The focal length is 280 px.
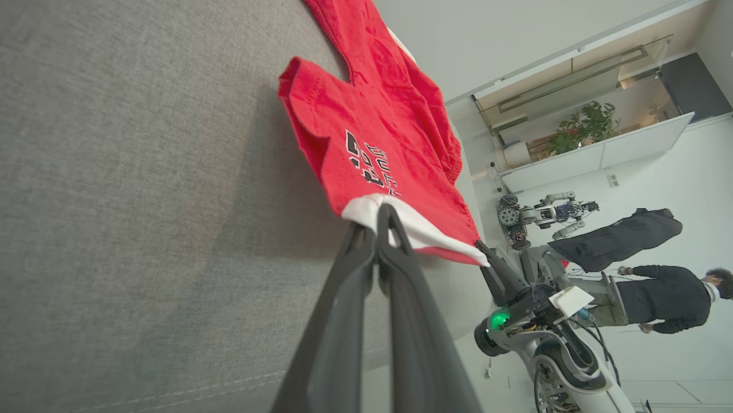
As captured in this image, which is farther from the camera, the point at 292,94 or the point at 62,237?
the point at 292,94

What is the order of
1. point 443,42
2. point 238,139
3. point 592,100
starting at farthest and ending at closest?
point 592,100 > point 443,42 > point 238,139

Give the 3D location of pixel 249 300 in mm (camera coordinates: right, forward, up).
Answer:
(-64, 155, -57)

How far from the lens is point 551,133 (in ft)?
12.155

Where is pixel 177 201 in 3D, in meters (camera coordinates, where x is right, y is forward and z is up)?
(-0.085, 0.127, -0.002)

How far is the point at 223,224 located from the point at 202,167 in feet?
0.100

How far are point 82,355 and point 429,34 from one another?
0.872 meters

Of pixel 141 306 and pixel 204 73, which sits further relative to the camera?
pixel 204 73

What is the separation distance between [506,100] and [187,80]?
4.017 metres

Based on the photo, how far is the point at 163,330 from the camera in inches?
4.83

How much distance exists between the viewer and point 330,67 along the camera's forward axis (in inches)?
9.30

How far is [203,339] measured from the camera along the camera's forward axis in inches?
5.40

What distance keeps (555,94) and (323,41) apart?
163.99 inches

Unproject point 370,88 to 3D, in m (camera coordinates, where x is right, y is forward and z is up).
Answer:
(0.006, 0.270, 0.106)

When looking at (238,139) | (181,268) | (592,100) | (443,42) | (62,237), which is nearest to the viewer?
(62,237)

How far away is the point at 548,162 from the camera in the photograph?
2.850 meters

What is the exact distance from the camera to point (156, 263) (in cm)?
12.0

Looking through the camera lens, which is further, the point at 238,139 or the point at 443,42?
the point at 443,42

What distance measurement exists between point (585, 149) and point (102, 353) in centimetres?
344.2

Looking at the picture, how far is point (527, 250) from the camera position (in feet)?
8.848

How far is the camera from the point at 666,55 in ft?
9.985

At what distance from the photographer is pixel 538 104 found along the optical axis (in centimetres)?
350.8

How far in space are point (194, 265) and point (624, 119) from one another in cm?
474.6
